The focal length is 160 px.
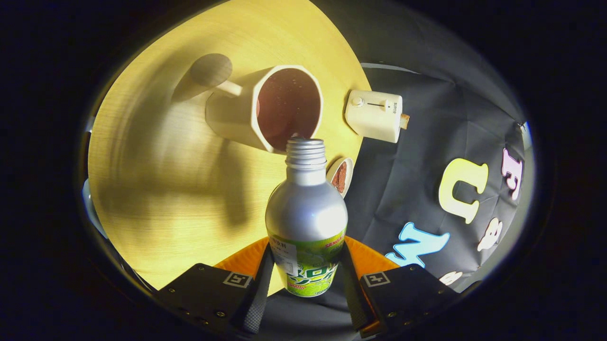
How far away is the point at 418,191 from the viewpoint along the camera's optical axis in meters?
0.572

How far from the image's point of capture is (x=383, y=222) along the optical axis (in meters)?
0.633

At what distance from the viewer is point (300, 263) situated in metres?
0.100

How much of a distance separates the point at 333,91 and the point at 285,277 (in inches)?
18.09

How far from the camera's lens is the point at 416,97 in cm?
58.6

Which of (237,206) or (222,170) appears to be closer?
(222,170)

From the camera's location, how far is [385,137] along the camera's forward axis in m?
0.456

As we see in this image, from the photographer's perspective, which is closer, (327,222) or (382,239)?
(327,222)

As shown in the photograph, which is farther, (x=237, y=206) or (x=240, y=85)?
(x=237, y=206)

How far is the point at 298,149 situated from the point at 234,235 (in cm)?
27.3

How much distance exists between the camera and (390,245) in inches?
23.51

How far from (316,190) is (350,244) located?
6.9 cm

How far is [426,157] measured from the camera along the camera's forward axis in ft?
1.853

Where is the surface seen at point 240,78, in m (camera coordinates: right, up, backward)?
(-0.067, 0.113, -0.114)

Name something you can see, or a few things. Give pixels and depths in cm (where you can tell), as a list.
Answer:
- black cloth wall (427, 156): 56.3 cm
- small round coaster (340, 176): 50.5 cm
- silver bottle (306, 208): 9.3 cm
- cream toaster-like box (374, 115): 36.2 cm
- wooden table (156, 189)
- cream mug (265, 109)

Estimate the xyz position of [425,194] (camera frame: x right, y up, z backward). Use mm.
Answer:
(531, -91, -553)

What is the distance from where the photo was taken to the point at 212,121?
6.26 inches

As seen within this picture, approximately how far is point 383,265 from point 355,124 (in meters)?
0.433
